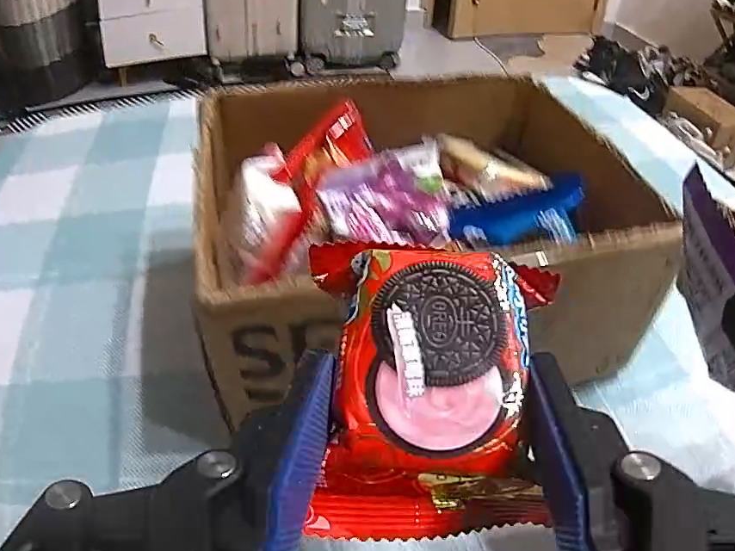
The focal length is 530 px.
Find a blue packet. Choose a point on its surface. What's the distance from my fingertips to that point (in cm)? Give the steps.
Where the fingertips would meet: pixel (427, 369), depth ≈ 13.1 cm
Blue packet: pixel (542, 213), depth ≈ 29.4 cm
Ahead = object depth - fingertip depth = 29.4 - 13.1 = 16.3 cm
Right of the fingertips ≈ 6.4 cm
Down from the fingertips ≈ -4.4 cm
Distance = √(ahead² + right² + down²) = √(16.3² + 6.4² + (-4.4)²) = 18.1 cm
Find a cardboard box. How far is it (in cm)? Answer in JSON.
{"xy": [705, 108], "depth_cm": 186.5}
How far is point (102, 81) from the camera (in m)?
1.97
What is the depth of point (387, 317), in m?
0.11
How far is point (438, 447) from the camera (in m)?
0.10
